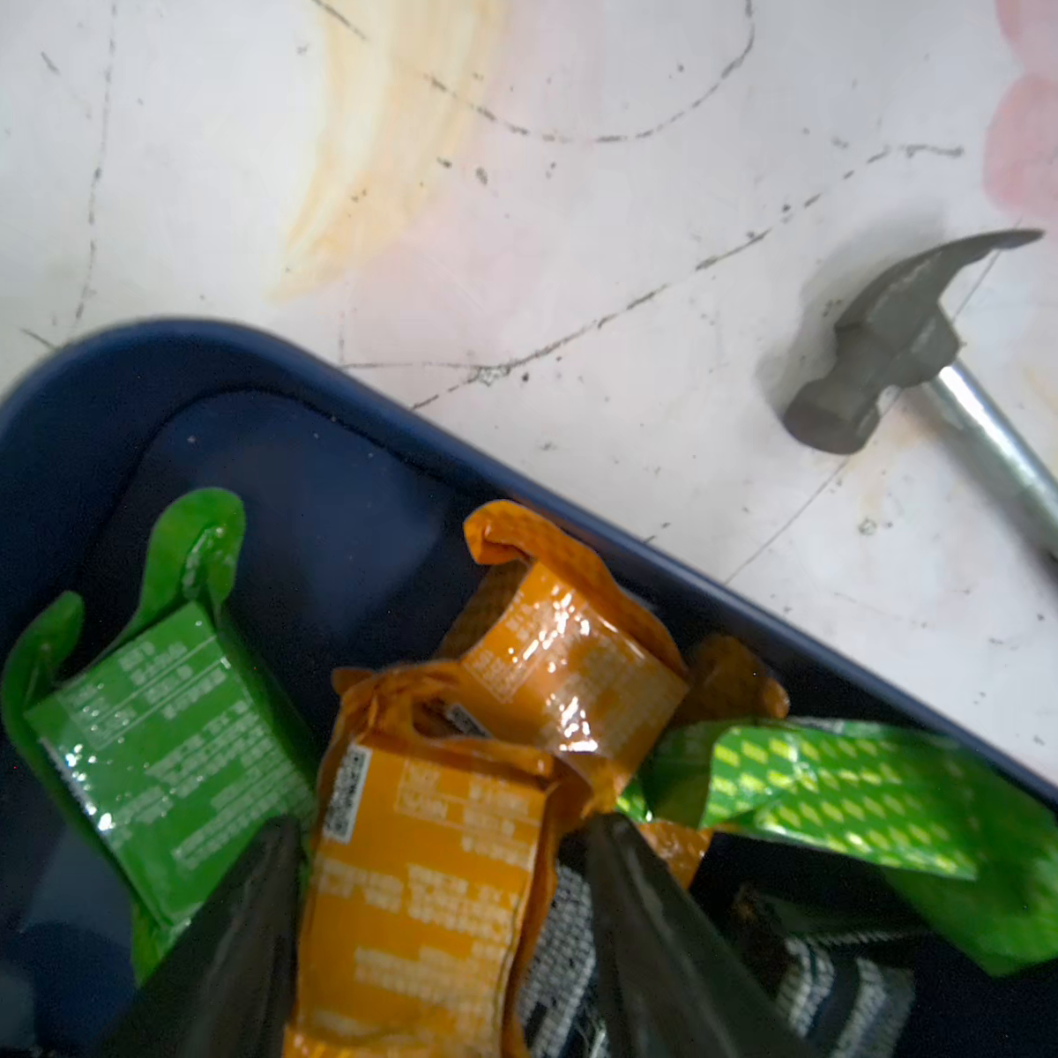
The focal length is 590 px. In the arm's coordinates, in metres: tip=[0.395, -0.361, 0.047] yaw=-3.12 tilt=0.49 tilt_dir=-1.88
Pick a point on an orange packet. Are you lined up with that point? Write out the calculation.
Orange packet: pixel (414, 897)
Spot straight below the gripper: (444, 850)
Error right in the picture ≈ -0.006 m
Error up in the picture ≈ 0.001 m
Picture right, in the arm's axes = (cos(yaw), sin(yaw)) = (cos(-3.12), sin(-3.12)) = (-1.000, -0.022)
Picture up, in the arm's axes = (-sin(yaw), cos(yaw)) = (0.022, -1.000)
Move = error right * picture right + error up * picture up = -0.006 * (-1.000, -0.022) + 0.001 * (0.022, -1.000) = (0.006, -0.001) m
New position = tip + move = (0.395, -0.361) + (0.006, -0.001) = (0.401, -0.362) m
Distance to move = sqrt(0.006^2 + (-0.001)^2) = 0.006 m
Lined up (within 0.02 m)? 0.006 < 0.02, so yes
